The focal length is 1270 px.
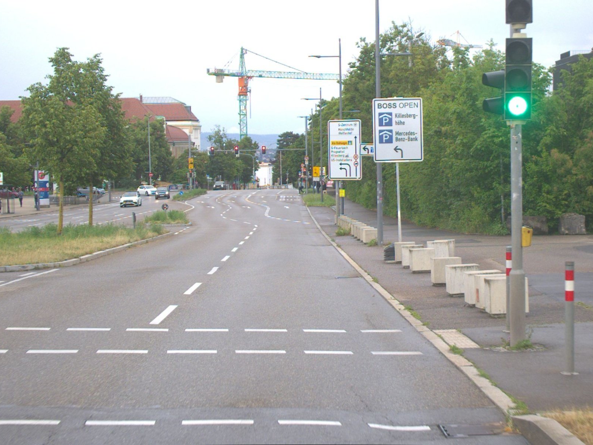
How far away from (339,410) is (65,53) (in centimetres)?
3702

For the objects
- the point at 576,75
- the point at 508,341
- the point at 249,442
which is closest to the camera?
the point at 249,442

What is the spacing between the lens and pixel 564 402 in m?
9.71

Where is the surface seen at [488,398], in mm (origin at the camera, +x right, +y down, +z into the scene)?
(1536, 1398, 10146)

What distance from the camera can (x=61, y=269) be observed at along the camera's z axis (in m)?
27.0

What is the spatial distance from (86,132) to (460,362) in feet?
108

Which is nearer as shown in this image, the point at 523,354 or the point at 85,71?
the point at 523,354

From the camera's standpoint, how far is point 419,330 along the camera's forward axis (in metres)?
15.4

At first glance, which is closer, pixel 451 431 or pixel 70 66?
pixel 451 431

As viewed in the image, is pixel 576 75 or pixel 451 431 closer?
pixel 451 431

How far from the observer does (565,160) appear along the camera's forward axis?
147 ft

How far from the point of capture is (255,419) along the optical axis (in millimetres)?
9098

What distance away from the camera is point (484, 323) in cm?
1583

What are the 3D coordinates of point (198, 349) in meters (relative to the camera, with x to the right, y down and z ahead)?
(-1.03, 1.32, 13.34)

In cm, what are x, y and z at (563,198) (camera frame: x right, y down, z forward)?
(954, -86, 4526)

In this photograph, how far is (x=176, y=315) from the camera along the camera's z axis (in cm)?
1715

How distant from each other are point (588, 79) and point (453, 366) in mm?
38169

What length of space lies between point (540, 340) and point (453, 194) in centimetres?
4082

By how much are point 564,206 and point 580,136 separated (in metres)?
3.46

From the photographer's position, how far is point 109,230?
4280 centimetres

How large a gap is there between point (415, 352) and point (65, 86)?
33.3 metres

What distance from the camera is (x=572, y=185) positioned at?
45.1 metres

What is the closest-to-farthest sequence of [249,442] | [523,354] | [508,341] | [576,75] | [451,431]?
1. [249,442]
2. [451,431]
3. [523,354]
4. [508,341]
5. [576,75]
